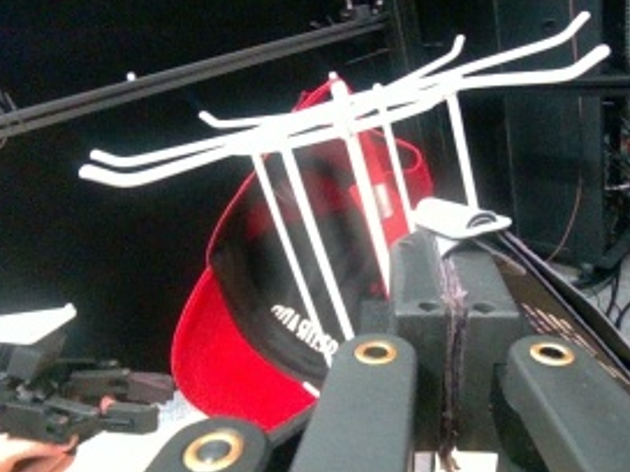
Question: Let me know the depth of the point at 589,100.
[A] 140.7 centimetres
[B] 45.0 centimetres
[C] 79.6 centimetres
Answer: A

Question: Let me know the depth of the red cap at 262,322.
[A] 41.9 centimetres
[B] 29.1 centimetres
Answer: A

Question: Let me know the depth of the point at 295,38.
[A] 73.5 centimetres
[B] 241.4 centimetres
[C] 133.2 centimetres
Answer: C

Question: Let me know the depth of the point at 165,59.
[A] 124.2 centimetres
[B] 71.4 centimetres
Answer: A

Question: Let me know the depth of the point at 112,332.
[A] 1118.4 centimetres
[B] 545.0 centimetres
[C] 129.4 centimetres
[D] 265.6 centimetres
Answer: C

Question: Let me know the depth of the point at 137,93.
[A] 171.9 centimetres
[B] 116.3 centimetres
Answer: B

